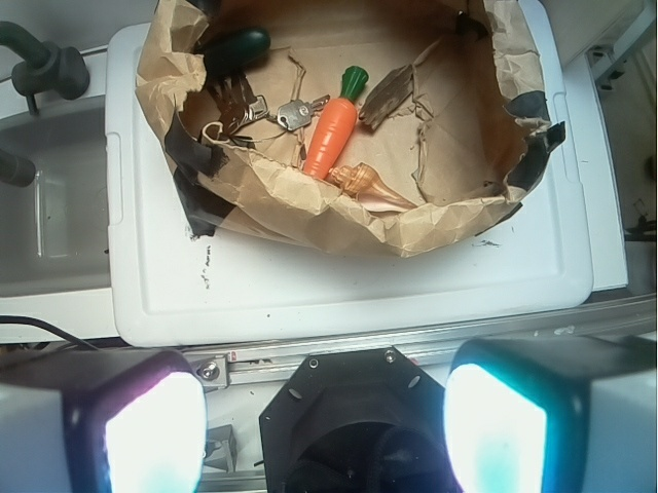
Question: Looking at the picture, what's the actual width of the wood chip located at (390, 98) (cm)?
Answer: 2.3

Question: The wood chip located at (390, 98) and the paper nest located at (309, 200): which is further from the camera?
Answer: wood chip

